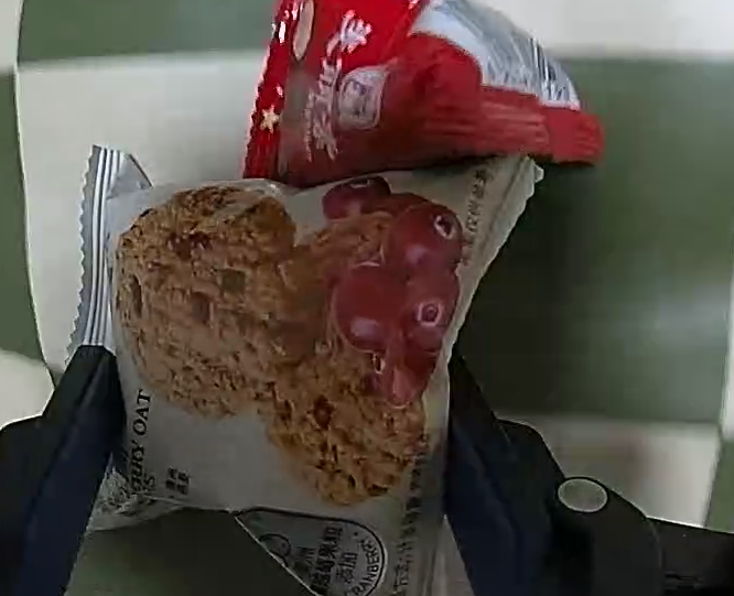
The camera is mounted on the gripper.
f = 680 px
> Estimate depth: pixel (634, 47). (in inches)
4.3
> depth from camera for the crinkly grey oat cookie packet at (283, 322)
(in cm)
9.3
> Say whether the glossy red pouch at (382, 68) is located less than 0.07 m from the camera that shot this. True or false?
False.
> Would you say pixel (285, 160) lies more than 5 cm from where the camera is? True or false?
True.
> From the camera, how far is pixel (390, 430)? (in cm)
9.4
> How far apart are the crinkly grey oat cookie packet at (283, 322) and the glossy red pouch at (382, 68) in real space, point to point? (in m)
0.039
